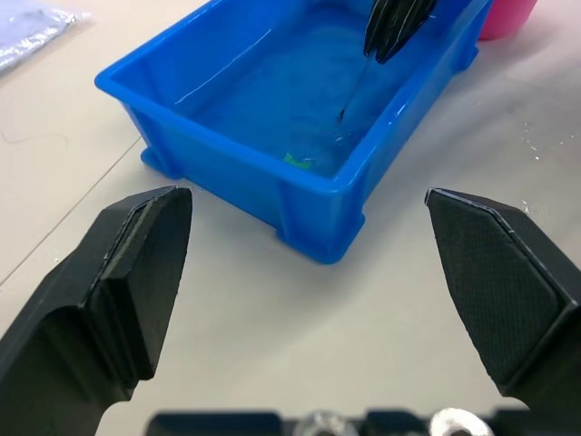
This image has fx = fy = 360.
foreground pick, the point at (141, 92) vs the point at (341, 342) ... the point at (341, 342)
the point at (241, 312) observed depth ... 21 centimetres
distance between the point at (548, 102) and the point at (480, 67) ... 6 centimetres
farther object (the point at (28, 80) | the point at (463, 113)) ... the point at (28, 80)
